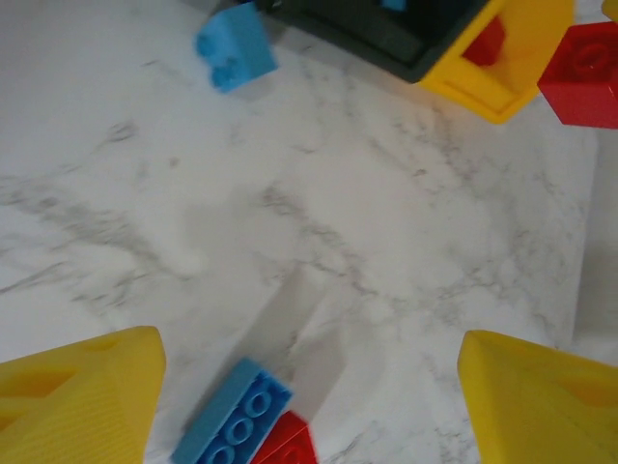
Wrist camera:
[request] camera to the light blue lego located at (230, 429) distance pls
Use millimeters. A rough figure will do. Digits only.
[reply] 194
[request] What move in the plane perpendicular to the gripper's axis makes the tool tip face the yellow-orange bin located at (494, 91) head-on, in millimeters? A rough figure will do.
[reply] 140 right; 23 up
[request] gripper has to go left to reach the light blue lego located at (230, 429)? (Y/N)
[reply] Y
[request] How should the jaws travel relative to themselves to get to the small red lego located at (577, 82), in millimeters? A rough figure will do.
[reply] 120 right; 47 up; 116 forward
[request] Distance of the yellow-orange bin located at (494, 91) from the lens, in millimeters? A rough figure will do. Digits only.
[reply] 291
